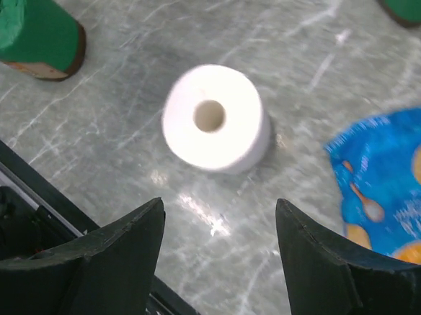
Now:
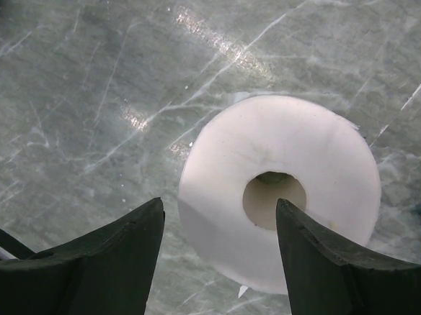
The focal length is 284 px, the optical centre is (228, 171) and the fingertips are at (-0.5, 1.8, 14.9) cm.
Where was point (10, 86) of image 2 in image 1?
[82, 100]
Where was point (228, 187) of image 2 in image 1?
[186, 110]
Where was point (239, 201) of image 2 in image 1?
[191, 117]
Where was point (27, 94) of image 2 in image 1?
[91, 103]
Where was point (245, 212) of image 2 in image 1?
[194, 123]
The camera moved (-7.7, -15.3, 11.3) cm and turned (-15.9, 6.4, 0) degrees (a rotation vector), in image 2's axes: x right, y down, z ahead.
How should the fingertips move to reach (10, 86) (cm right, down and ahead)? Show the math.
Same point in image 1: (82, 100)
Lens distortion: small
Without the rotation = (82, 100) rotated by (15.9, -6.4, 0) degrees = (17, -2)
Disparity in y = -2 − 86 = -88 px
Pixels from centre = -2 − 171 = -173 px
Depth = (focal length × move down − pixels from centre × move ahead) ÷ disparity = (284 × (-15.3) − (-173) × 11.3) ÷ (-88) = (-4345.2 − (-1954.9)) ÷ (-88) = -2390.3 ÷ (-88) = 27.2 cm
Right of the camera ≈ -21.2 cm
Down from the camera ≈ -8.2 cm
Offset = (right, down, depth) − fingertips = (-21.2, -8.2, 27.2) − (-0.5, 1.8, 14.9) = (-20.7, -10.0, 12.3) cm
Between the fingers? no
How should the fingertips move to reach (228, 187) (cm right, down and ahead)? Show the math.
Same point in image 1: (186, 110)
Lens distortion: small
Without the rotation = (186, 110) rotated by (15.9, -6.4, 0) degrees = (146, 17)
Disparity in y = 17 − 187 = -170 px
Pixels from centre = 17 − 171 = -154 px
Depth = (focal length × move down − pixels from centre × move ahead) ÷ disparity = (284 × (-15.3) − (-154) × 11.3) ÷ (-170) = (-4345.2 − (-1740.2)) ÷ (-170) = -2605 ÷ (-170) = 15.3 cm
Right of the camera = (x − centre x) × depth ÷ focal length = (228 − 228) × 15.3 ÷ 284 = 0.0 cm
Down from the camera = (y − centre y) × depth ÷ focal length = (187 − 171) × 15.3 ÷ 284 = 0.9 cm
Offset = (right, down, depth) − fingertips = (0.0, 0.9, 15.3) − (-0.5, 1.8, 14.9) = (0.5, -0.9, 0.4) cm
Between the fingers? maybe
